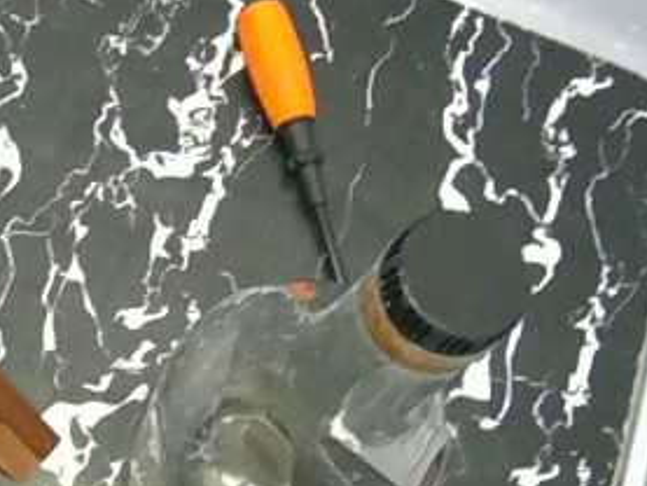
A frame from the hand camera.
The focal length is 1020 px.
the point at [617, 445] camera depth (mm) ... 489
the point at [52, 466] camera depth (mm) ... 413
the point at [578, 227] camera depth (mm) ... 528
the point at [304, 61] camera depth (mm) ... 501
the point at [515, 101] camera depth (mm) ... 548
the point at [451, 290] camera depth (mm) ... 203
